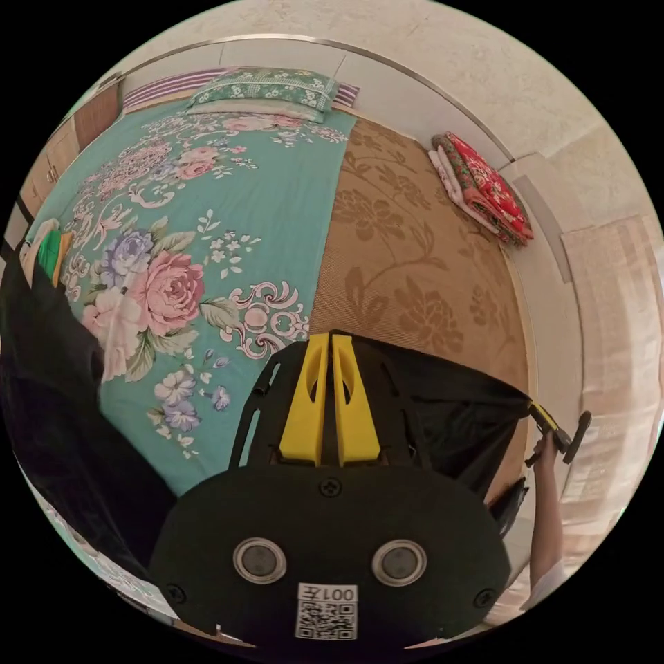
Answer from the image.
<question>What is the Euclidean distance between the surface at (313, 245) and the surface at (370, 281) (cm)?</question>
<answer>13 cm</answer>
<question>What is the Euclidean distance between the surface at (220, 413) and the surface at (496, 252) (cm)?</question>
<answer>117 cm</answer>
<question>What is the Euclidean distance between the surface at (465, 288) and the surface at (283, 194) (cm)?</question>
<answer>55 cm</answer>
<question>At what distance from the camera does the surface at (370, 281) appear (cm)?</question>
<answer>38 cm</answer>
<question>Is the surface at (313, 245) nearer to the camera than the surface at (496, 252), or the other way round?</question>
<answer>The surface at (313, 245)</answer>
